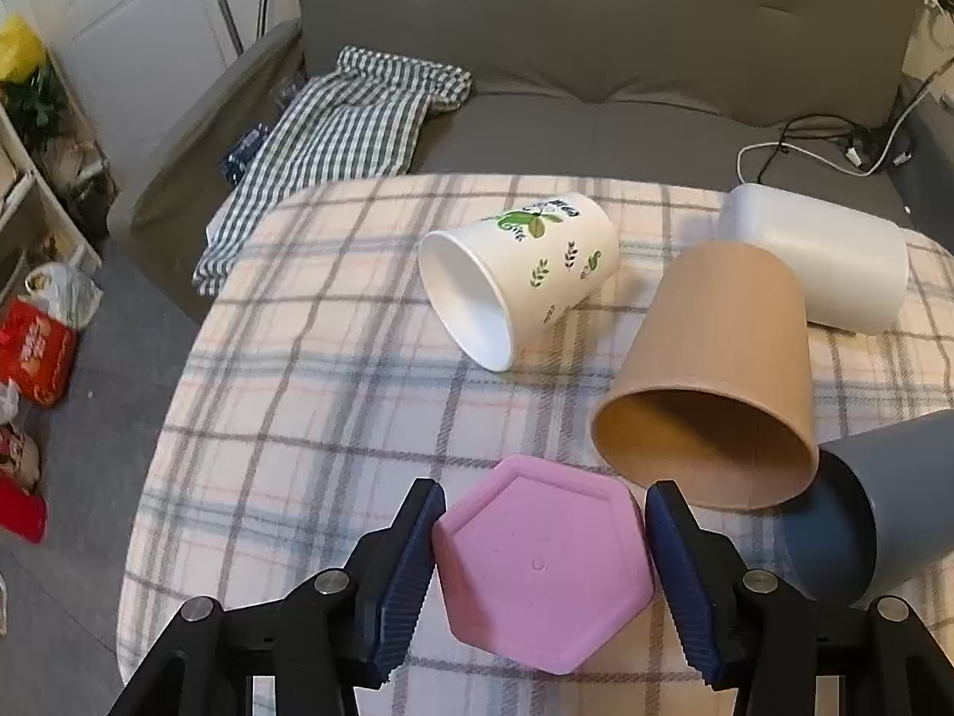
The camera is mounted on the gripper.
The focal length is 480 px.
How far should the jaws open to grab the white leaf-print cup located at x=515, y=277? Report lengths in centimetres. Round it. Around 6 centimetres across.
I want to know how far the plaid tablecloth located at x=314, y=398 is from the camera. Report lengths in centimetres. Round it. About 23 centimetres.
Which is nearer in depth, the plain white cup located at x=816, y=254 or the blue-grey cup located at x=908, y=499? The blue-grey cup is nearer the lens.
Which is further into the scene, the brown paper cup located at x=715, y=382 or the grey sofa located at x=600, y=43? That's the grey sofa.
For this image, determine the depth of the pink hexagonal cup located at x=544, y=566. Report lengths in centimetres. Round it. 10 centimetres from the camera.
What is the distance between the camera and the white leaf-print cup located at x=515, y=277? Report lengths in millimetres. Depth: 190 millimetres.
